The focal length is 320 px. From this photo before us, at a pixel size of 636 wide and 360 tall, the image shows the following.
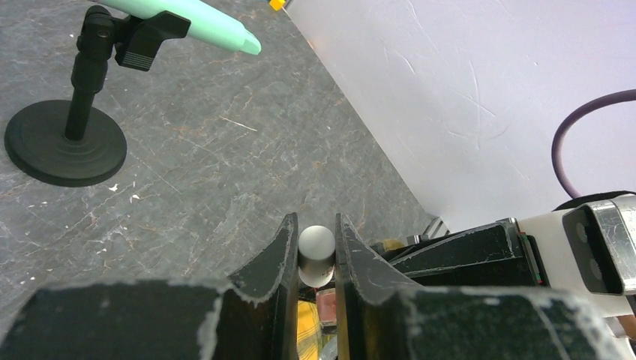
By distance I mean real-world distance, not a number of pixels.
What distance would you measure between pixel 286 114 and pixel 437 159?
0.399m

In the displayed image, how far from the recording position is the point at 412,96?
2.604 ft

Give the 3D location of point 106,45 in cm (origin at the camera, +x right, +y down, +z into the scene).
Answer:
(-18.0, -11.2, 26.6)

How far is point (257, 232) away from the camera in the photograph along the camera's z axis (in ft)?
1.582

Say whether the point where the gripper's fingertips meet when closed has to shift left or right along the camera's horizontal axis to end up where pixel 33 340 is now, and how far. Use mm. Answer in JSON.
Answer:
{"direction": "left", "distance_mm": 26}

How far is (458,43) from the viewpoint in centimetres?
70.4

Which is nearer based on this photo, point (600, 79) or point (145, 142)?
point (145, 142)

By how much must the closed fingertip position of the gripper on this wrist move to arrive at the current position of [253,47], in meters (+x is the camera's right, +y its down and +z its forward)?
(-0.074, -0.163, 0.202)

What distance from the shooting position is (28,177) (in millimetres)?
334

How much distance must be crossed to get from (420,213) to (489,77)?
0.346m

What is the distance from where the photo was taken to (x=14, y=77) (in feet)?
1.215

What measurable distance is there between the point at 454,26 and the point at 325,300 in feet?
2.311

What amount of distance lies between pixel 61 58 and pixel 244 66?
0.299 meters

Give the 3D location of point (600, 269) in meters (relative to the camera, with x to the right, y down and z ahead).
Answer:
(0.133, 0.043, 0.154)

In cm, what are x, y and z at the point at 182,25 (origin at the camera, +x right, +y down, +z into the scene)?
(-11.7, -13.0, 26.8)

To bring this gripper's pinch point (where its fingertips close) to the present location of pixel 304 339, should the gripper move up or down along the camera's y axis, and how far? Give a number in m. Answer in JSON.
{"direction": "down", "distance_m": 0.175}

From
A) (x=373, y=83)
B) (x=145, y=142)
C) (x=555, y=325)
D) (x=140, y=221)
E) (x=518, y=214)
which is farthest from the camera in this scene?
(x=373, y=83)

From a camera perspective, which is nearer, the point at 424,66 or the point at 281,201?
the point at 281,201

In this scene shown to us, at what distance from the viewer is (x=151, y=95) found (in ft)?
1.559

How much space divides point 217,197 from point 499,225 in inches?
14.87

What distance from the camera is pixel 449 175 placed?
0.804m

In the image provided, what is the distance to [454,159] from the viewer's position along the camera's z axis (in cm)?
78.6

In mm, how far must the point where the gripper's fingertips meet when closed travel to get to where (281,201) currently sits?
398

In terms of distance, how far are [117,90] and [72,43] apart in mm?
83

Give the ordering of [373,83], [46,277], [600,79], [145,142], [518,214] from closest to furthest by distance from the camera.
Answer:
[46,277], [145,142], [600,79], [518,214], [373,83]

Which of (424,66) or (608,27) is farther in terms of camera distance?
(424,66)

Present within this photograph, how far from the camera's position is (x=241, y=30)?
32.2 centimetres
